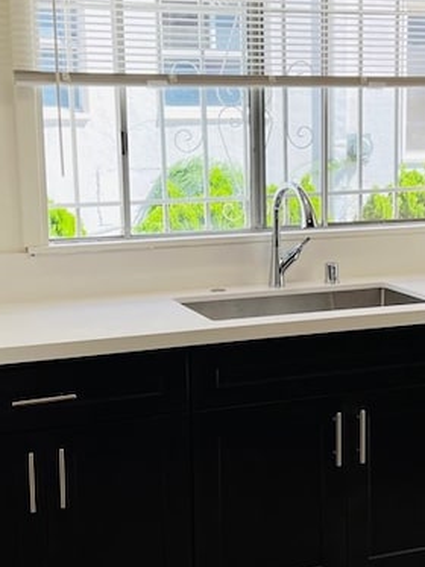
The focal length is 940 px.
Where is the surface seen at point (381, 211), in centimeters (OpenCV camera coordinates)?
(63, -27, 344)

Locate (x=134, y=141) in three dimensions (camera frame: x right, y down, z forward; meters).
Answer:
(-0.26, -0.47, 3.11)

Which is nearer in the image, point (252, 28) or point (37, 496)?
point (37, 496)

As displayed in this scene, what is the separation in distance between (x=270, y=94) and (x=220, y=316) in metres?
0.79

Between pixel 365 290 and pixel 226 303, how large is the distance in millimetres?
498

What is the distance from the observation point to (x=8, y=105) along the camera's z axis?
9.50 ft

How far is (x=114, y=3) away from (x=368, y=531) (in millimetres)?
1798

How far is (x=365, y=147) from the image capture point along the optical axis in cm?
338

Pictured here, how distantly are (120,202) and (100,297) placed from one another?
34 cm

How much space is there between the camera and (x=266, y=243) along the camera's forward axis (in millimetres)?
3222

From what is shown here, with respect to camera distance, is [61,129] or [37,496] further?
[61,129]

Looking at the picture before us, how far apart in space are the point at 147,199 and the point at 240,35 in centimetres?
63

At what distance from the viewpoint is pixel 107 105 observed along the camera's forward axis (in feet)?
10.0

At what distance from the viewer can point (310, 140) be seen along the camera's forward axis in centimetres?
330

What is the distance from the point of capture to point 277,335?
2591 millimetres

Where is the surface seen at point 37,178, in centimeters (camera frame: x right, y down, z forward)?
(-54, -33, 294)

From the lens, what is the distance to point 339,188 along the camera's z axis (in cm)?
336

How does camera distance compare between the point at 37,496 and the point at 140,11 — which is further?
the point at 140,11

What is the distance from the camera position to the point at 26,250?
9.72 ft

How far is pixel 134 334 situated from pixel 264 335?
361 mm

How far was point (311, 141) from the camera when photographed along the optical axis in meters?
3.30
